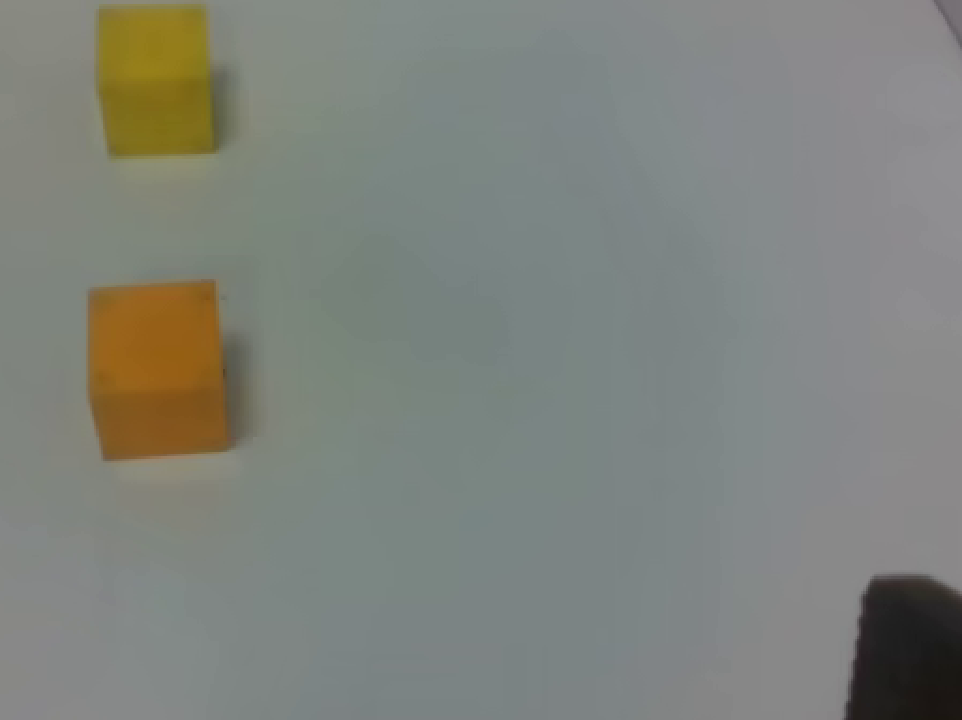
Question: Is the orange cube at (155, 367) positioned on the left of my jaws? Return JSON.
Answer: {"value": true}

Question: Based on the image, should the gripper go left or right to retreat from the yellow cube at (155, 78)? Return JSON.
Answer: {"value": "right"}

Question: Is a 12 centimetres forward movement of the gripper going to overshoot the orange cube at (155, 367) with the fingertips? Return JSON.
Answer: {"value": false}

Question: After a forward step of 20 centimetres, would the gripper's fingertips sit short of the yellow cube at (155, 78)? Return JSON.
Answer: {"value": true}

